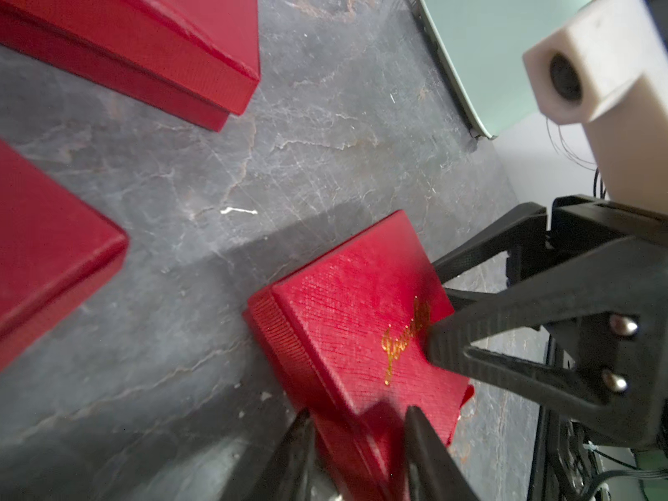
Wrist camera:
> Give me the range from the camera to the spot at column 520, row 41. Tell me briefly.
The depth is 32.4 centimeters.
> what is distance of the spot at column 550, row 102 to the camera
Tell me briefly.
I'd estimate 10.4 centimeters.
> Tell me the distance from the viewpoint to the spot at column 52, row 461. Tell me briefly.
7.1 centimeters or so.
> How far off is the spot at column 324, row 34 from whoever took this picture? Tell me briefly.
Roughly 21.5 centimeters.
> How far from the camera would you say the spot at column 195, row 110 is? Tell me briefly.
Approximately 11.2 centimeters.
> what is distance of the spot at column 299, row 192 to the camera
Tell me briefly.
Looks like 14.7 centimeters.
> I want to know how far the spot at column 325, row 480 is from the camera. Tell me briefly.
10.7 centimeters or so.
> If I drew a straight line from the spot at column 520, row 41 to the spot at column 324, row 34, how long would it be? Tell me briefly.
Estimated: 27.1 centimeters.
